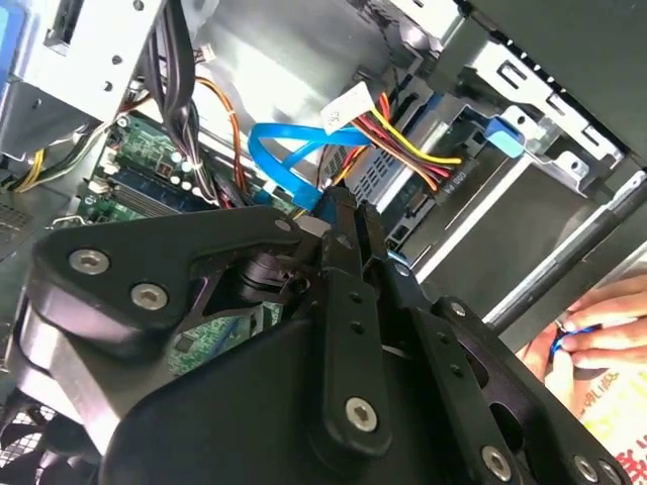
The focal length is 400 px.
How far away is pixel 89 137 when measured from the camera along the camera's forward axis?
0.29 m

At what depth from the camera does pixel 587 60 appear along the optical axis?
0.14 meters

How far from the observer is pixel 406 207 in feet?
0.62

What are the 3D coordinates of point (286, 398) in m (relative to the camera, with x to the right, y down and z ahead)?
(-0.006, 0.027, 0.068)

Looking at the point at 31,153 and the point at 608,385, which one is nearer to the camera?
the point at 31,153

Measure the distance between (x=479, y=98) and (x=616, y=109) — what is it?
0.05m

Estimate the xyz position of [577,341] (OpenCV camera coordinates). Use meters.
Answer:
(0.257, 0.101, 0.398)

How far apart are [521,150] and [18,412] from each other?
39.5 centimetres

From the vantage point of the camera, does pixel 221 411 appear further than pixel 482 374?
No

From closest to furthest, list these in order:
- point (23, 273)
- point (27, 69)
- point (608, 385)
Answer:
1. point (27, 69)
2. point (23, 273)
3. point (608, 385)

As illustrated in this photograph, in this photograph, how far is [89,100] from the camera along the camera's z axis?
14.4 cm

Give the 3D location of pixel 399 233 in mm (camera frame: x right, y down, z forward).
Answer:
(37, -3, 193)

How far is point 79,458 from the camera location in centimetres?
30.1

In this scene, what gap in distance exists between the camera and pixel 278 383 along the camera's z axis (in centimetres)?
7.0

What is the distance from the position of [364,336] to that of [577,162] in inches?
5.89

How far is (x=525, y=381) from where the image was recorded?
9.6cm

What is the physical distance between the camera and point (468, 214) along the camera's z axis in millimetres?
189

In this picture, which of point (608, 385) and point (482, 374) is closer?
point (482, 374)

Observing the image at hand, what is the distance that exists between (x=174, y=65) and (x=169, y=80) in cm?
1.1

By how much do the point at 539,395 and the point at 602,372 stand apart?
16.08 inches

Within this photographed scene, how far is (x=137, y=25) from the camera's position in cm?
13.4

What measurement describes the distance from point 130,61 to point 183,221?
0.274 feet

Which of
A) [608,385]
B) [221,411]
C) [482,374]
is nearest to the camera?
[221,411]
